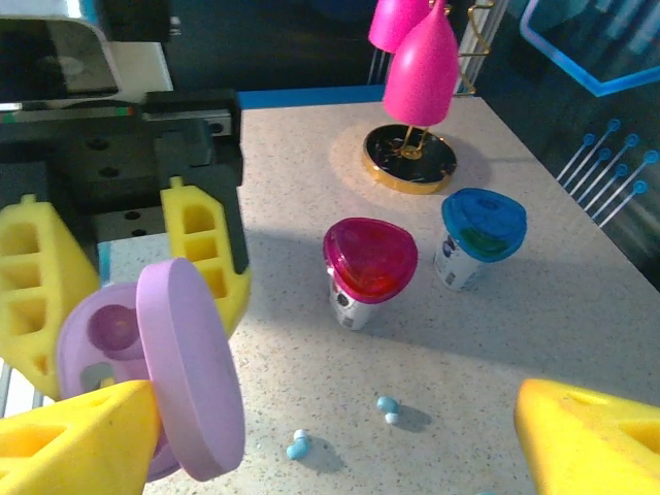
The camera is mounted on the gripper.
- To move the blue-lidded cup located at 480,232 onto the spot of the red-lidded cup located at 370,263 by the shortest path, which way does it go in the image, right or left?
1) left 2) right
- 1
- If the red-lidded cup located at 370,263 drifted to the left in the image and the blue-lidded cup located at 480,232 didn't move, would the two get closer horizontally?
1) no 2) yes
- 1
